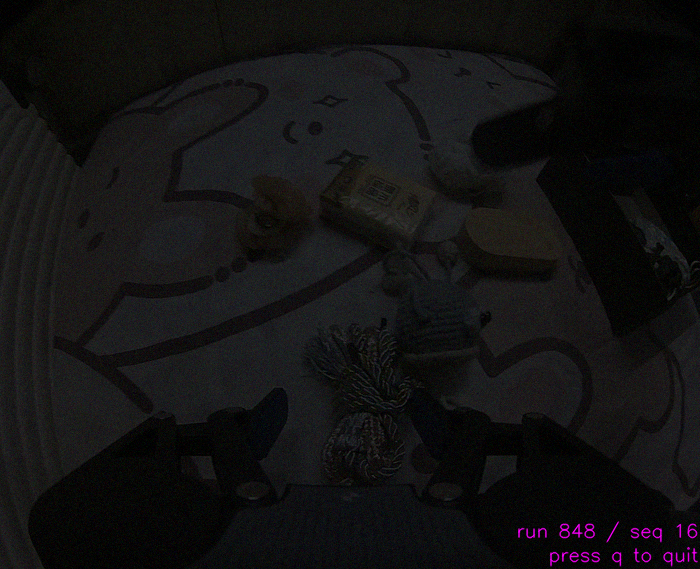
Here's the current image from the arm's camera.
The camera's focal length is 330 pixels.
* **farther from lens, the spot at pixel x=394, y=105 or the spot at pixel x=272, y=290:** the spot at pixel x=394, y=105
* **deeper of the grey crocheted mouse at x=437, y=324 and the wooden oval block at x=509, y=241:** the wooden oval block
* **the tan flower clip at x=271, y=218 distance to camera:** 8.0 in
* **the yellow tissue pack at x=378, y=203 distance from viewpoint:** 8.3 in
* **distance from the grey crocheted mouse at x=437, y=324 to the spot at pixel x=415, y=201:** 3.8 in
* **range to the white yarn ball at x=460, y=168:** 9.1 in
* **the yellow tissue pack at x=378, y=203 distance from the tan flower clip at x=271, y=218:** 2.8 in
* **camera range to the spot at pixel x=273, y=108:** 10.7 in
